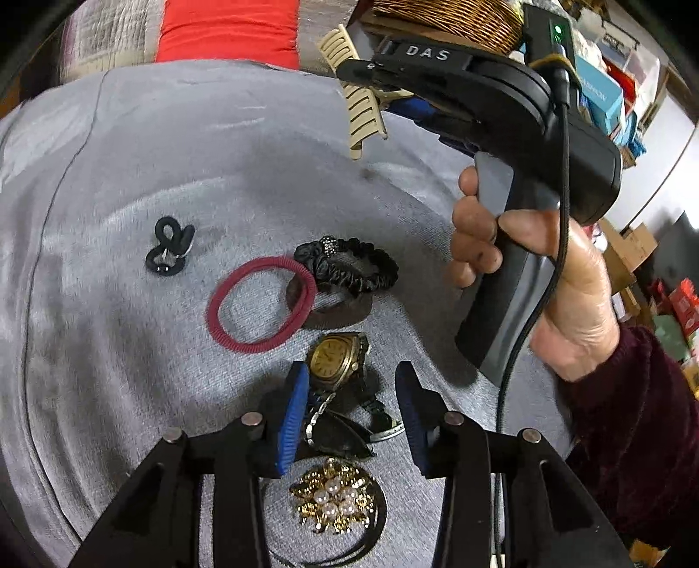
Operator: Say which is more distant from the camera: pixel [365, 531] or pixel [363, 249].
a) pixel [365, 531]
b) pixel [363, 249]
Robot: b) pixel [363, 249]
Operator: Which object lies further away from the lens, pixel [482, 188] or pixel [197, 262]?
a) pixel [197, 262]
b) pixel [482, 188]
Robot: a) pixel [197, 262]
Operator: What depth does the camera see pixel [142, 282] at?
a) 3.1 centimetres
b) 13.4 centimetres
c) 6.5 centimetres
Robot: b) 13.4 centimetres
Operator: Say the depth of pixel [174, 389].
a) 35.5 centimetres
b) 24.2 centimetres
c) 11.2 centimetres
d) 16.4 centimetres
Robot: c) 11.2 centimetres
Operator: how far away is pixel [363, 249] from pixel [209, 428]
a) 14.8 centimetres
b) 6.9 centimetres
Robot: a) 14.8 centimetres
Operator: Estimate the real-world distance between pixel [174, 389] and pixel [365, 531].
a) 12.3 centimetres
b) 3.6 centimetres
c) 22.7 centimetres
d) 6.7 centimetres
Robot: a) 12.3 centimetres
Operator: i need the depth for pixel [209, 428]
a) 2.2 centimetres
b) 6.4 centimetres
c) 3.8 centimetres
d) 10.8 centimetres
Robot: d) 10.8 centimetres
